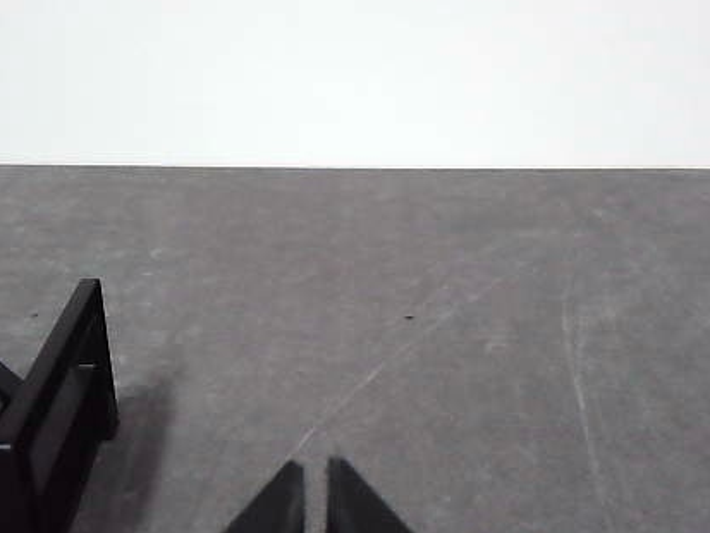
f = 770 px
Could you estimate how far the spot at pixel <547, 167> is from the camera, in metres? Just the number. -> 0.736
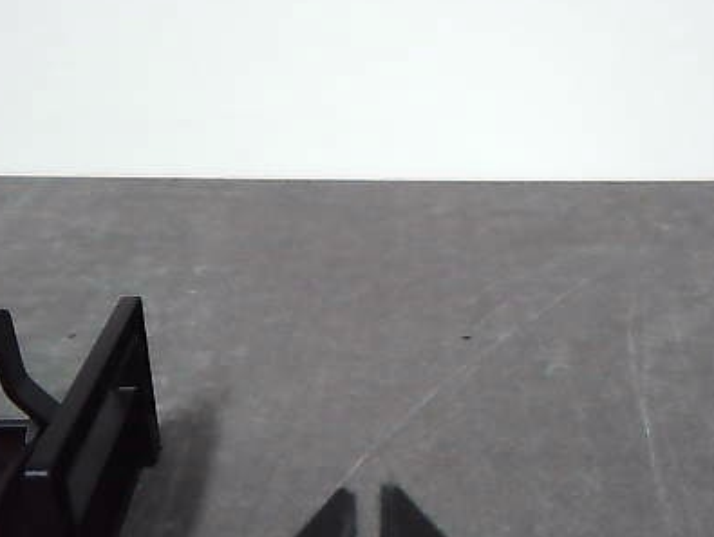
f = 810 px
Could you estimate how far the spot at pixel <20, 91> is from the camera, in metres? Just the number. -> 0.699
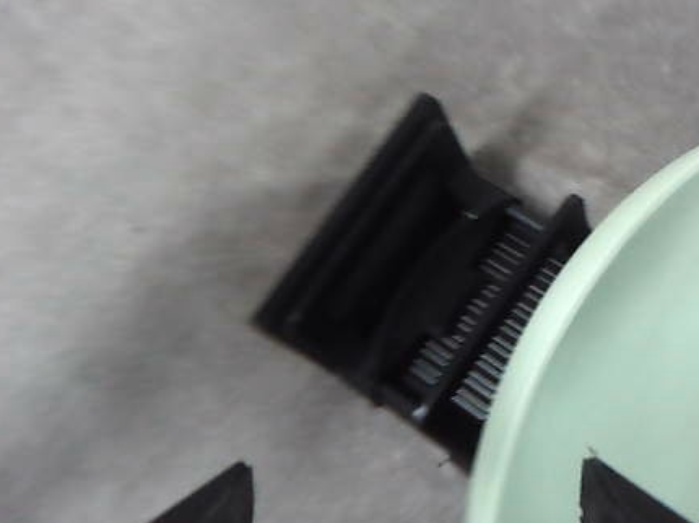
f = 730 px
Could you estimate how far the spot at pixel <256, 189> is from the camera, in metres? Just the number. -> 0.405
